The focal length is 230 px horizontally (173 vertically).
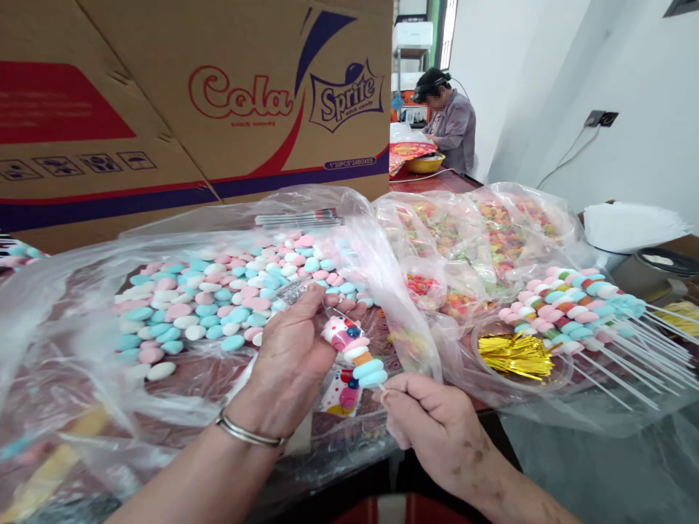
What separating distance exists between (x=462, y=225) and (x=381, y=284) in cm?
28.9

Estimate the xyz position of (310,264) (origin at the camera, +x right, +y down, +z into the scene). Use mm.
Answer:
(-60, 6, 410)

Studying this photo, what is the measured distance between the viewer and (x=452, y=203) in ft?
1.555

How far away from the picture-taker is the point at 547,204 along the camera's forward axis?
453 mm

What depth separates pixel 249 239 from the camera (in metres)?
0.461

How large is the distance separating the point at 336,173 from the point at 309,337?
0.511m

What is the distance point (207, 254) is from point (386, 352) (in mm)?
347

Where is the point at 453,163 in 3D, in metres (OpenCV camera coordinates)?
(0.768, -0.977, 1.566)

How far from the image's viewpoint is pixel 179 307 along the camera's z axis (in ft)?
1.309

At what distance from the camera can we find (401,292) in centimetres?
30.6

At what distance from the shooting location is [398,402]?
7.27 inches

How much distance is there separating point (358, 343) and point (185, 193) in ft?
1.571

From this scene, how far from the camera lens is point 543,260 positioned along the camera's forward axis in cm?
39.0

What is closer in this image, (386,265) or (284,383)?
(284,383)

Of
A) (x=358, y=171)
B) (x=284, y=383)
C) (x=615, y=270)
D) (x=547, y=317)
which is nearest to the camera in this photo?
(x=284, y=383)

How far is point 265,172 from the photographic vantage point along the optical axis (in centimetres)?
50.3

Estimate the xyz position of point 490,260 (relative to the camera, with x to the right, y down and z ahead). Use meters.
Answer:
(0.279, -0.005, 0.407)

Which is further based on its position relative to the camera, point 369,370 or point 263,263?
point 263,263

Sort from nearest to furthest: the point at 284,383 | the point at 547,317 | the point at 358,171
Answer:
the point at 284,383
the point at 547,317
the point at 358,171

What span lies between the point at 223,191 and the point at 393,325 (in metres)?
0.459

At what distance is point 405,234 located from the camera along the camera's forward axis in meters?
0.425

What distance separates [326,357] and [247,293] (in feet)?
0.764
